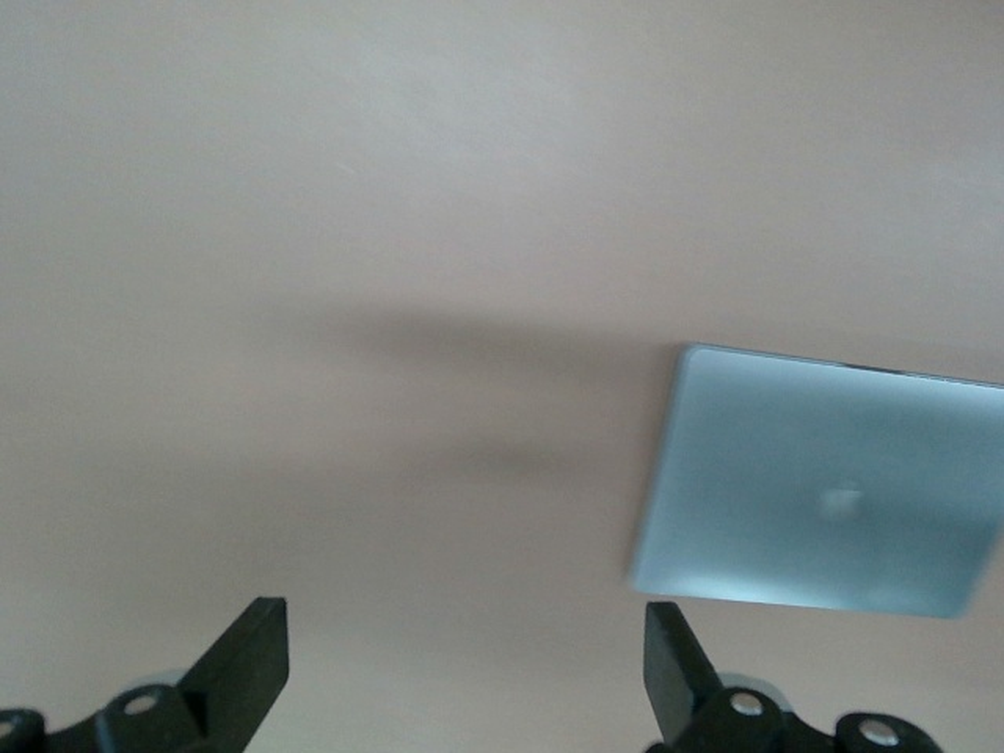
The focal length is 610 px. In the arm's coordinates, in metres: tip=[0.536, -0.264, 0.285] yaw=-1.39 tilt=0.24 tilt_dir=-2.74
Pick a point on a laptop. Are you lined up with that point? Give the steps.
Laptop: at (824, 485)
Spot straight below the gripper: (469, 345)
Offset right in the picture ≈ 0.277 m
Offset up in the picture ≈ -0.122 m
Picture right, in the arm's axes = (cos(yaw), sin(yaw)) = (cos(-1.39), sin(-1.39)) = (0.180, -0.984)
Picture up, in the arm's axes = (-sin(yaw), cos(yaw)) = (0.984, 0.180)
Move = offset right × picture right + offset up × picture up = 0.277 × (0.180, -0.984) + (-0.122) × (0.984, 0.180) = (-0.070, -0.295) m
Target = tip + move = (0.536, -0.264) + (-0.070, -0.295) = (0.466, -0.559) m
Distance to move = √((-0.070)² + (-0.295)²) = 0.303 m
Lined up (within 0.02 m)? 0.303 ≥ 0.02, so no
